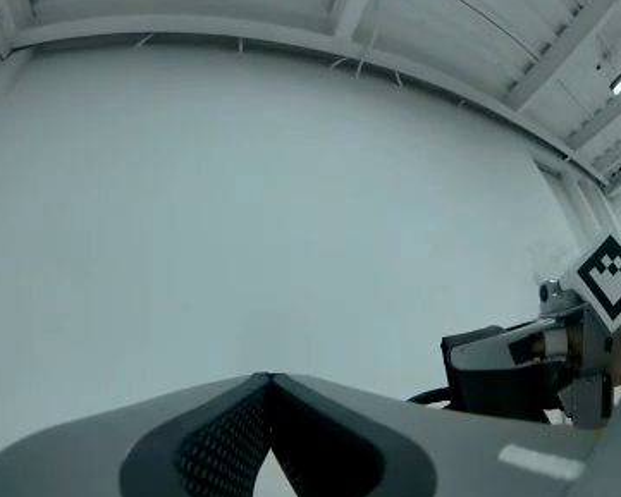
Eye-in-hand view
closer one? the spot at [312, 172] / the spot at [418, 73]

The spot at [312, 172], it seems.

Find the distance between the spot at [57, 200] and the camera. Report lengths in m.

The spot at [57, 200] sits about 0.57m away.

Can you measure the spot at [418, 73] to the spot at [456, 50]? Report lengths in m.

Straight line: 0.44m.

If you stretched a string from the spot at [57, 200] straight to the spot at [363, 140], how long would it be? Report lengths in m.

They're about 1.26m apart.

